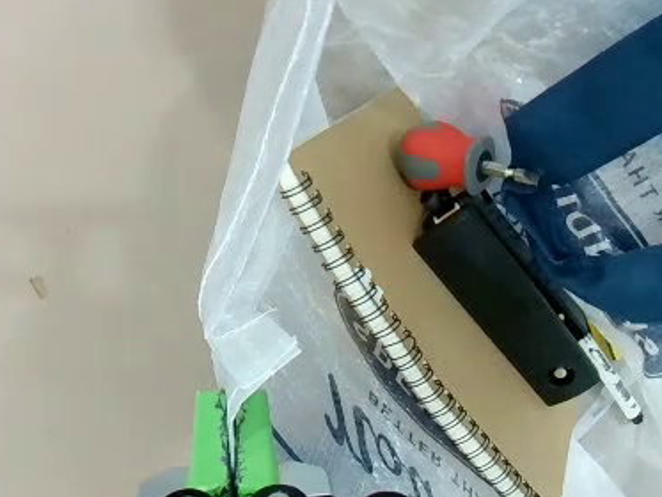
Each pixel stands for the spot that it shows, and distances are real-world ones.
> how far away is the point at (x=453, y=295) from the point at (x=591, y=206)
7.3 cm
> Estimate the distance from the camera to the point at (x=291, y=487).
11.1 cm
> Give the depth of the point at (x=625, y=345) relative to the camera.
28.0 cm
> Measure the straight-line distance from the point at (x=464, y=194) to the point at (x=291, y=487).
18.3 cm
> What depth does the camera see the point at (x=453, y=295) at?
28.2 cm
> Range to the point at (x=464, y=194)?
27.0 cm
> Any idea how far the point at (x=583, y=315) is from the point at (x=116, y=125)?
25.7 cm
